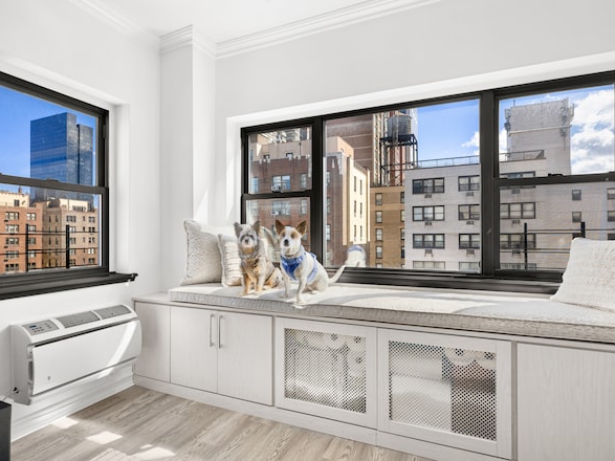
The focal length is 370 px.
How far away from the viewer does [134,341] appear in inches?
99.7

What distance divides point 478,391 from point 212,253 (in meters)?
1.89

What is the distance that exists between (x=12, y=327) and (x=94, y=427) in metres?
0.74

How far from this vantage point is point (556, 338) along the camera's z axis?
5.31 feet

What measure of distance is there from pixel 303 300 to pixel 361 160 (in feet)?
4.09

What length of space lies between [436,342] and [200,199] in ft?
6.69

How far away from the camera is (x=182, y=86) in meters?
2.92

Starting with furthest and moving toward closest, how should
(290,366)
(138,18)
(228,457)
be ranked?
(138,18), (290,366), (228,457)

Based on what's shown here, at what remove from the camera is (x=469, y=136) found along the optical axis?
8.21ft

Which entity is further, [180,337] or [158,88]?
[158,88]

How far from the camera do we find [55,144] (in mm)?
2456

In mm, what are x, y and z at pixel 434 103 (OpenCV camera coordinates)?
(885, -890, 2576)

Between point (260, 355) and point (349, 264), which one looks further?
point (349, 264)

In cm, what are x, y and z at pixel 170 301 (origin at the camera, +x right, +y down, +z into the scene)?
(-96, 50, 258)

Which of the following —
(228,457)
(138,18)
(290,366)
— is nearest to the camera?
(228,457)

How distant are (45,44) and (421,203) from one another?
2.59 m

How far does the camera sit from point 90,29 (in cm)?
247

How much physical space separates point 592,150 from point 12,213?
3480 mm

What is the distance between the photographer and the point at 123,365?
2465 millimetres

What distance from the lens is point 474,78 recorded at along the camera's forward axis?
91.4 inches

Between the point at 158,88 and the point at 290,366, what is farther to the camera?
the point at 158,88

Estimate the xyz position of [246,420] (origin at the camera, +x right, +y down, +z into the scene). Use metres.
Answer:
(-0.37, 1.15, 2.22)

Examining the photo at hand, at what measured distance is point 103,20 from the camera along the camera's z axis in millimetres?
2542
